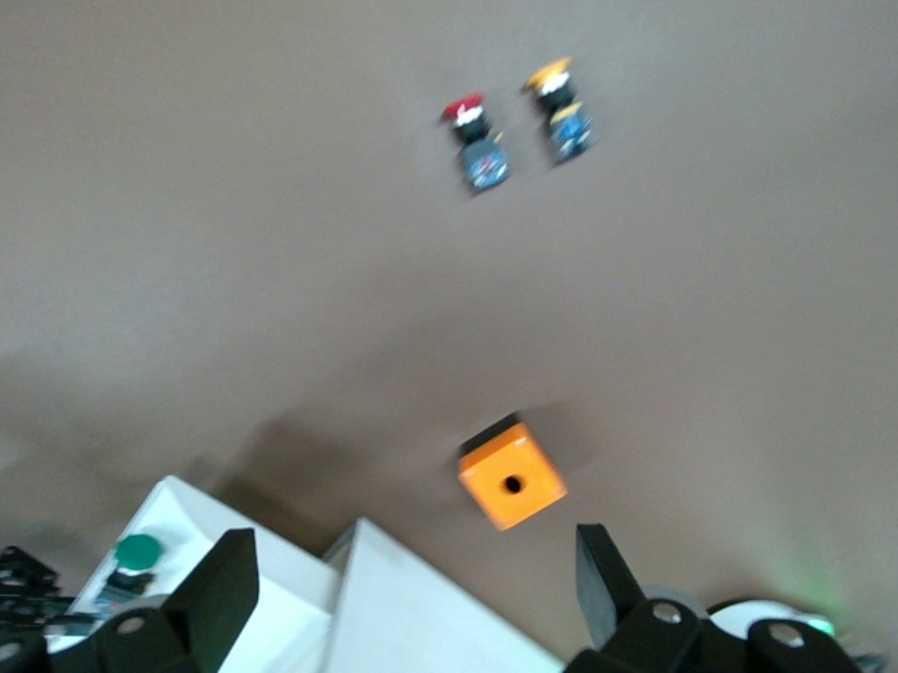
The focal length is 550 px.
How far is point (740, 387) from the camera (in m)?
0.56
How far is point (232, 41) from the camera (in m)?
0.48
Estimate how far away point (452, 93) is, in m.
0.49
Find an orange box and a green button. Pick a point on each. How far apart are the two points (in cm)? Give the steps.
Orange box: at (507, 470), depth ~ 52.7 cm
Green button: at (138, 553), depth ~ 46.3 cm
Difference across the image ~ 32.9 cm
Depth difference = 52.7 - 46.3 = 6.4 cm
Straight-line distance = sqrt(difference across the image**2 + depth difference**2) = sqrt(32.9**2 + 6.4**2) = 33.5 cm
